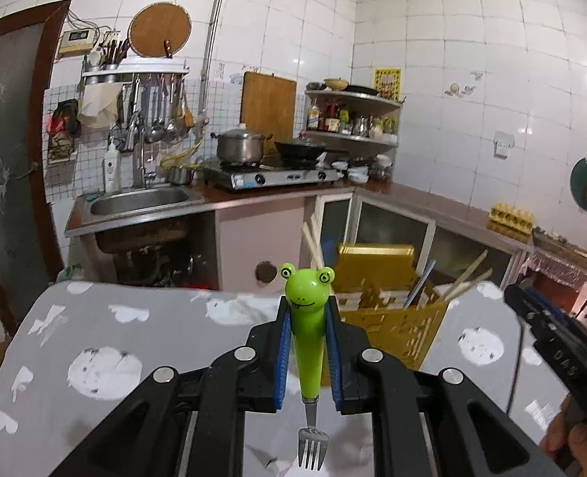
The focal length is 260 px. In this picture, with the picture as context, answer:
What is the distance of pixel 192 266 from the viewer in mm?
1355

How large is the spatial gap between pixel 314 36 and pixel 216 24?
840mm

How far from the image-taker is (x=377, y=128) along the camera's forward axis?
1.753 m

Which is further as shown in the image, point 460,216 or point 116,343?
point 460,216

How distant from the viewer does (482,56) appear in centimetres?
112.7

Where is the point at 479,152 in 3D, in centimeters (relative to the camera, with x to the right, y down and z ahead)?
(124.7, -58.3, 138.4)

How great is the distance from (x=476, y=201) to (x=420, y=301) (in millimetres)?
1618

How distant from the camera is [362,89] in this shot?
5.422ft

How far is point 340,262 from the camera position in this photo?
31.3 cm

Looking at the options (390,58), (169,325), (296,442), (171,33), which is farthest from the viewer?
(390,58)

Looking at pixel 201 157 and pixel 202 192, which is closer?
pixel 202 192

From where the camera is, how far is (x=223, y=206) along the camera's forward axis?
103.7 centimetres

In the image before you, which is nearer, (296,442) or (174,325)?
(296,442)

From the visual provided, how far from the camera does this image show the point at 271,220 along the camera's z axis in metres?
1.309

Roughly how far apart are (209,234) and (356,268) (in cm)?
91.9

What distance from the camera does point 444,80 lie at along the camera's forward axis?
1419 millimetres

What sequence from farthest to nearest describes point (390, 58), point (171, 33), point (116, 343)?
point (390, 58), point (171, 33), point (116, 343)

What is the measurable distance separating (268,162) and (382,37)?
5.063 feet

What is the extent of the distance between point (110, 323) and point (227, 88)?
1.494 m

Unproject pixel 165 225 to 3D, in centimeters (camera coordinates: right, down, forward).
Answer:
(-51.8, -5.3, 98.0)

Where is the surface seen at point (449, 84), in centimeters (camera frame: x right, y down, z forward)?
(109.6, -110.4, 140.2)

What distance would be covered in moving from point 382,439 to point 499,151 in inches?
75.15

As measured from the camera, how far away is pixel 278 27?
4.620 feet
